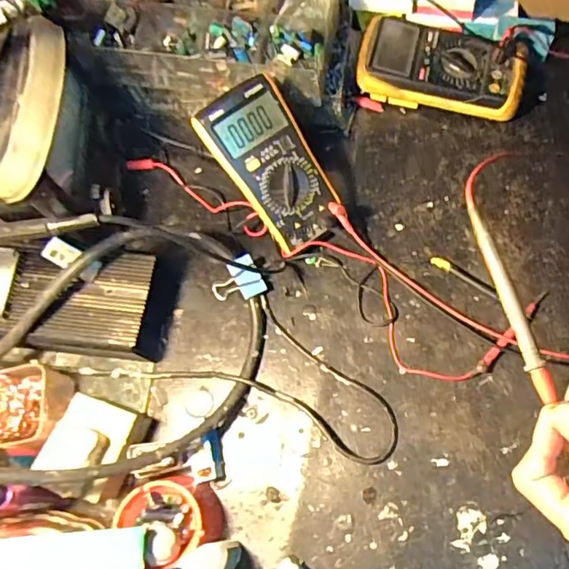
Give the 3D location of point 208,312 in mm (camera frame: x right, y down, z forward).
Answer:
(-76, 31, 595)

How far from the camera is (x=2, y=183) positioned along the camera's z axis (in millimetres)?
481

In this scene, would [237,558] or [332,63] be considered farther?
[332,63]

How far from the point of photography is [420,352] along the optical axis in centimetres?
53.5

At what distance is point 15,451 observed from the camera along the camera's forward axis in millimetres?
522

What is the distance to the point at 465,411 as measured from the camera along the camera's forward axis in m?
0.51

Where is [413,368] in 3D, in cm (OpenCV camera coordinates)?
(13.4, 8.6, 53.1)

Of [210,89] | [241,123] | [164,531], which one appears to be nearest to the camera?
[164,531]

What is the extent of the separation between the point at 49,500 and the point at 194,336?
19.5cm

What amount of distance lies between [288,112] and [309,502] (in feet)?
1.24

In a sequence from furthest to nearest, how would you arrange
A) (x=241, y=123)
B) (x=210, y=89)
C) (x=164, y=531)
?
(x=210, y=89), (x=241, y=123), (x=164, y=531)

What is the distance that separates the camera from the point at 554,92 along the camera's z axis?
23.72 inches

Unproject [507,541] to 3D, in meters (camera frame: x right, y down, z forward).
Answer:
(0.204, 0.235, 0.455)

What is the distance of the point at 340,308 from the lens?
564 millimetres

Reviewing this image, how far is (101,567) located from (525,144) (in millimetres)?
588

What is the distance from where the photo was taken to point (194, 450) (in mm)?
527

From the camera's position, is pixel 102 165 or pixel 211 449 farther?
pixel 102 165

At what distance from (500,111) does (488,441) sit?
365 millimetres

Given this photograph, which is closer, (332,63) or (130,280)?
(130,280)

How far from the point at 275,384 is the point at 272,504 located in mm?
115

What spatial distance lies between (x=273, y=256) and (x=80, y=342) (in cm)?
20.6

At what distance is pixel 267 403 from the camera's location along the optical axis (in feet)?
1.79

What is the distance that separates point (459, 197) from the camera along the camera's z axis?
0.58 meters
